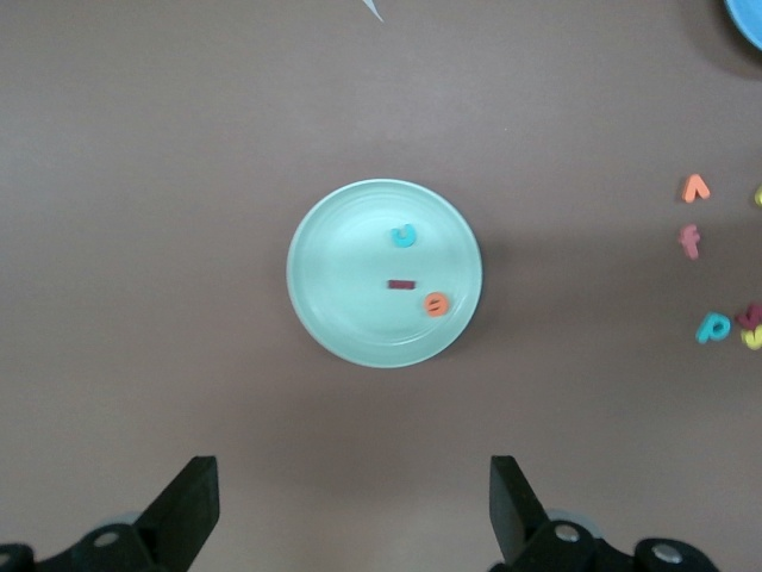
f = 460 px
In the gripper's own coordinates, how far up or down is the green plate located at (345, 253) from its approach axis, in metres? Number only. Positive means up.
0.074
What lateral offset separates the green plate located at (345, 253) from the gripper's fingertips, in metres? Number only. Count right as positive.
-0.031
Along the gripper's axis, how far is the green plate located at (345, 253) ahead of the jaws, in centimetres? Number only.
32.9
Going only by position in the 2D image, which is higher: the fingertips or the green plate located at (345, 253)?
the green plate located at (345, 253)
